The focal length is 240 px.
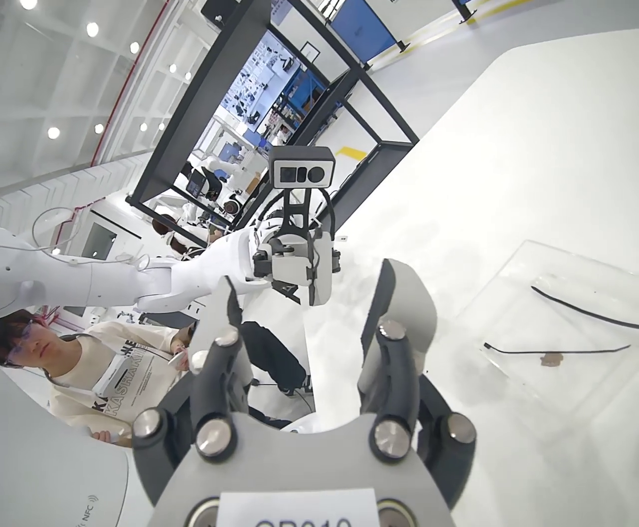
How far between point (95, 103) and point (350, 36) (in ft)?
12.246

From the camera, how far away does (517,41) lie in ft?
4.248

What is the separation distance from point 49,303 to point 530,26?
2542 mm

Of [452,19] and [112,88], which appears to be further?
[112,88]

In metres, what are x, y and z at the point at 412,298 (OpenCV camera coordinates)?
(0.036, 0.013, 0.088)

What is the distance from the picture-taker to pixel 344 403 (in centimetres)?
28.7

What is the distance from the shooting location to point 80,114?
285.6 centimetres

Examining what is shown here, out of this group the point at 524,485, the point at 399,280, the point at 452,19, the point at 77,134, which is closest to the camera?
the point at 399,280

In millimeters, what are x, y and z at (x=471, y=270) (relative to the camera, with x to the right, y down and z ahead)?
(166, 7, 248)

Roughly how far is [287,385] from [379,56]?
15.789 ft

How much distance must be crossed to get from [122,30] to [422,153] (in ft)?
14.655

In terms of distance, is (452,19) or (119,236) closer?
(452,19)

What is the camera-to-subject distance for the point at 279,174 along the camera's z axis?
24.2cm

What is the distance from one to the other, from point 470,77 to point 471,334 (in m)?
2.071

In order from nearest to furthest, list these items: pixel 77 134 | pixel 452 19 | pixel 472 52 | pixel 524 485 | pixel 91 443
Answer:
pixel 524 485
pixel 91 443
pixel 472 52
pixel 452 19
pixel 77 134

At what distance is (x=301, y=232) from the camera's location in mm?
317

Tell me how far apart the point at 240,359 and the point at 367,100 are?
3542mm

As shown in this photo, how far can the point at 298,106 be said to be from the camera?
3.713m

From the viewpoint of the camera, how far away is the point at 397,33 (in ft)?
9.223

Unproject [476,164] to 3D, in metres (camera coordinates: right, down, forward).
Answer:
(0.222, -0.135, 0.313)

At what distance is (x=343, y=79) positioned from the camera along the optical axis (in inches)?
28.15

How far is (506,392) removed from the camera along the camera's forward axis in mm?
176

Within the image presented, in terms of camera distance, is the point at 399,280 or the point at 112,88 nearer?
the point at 399,280
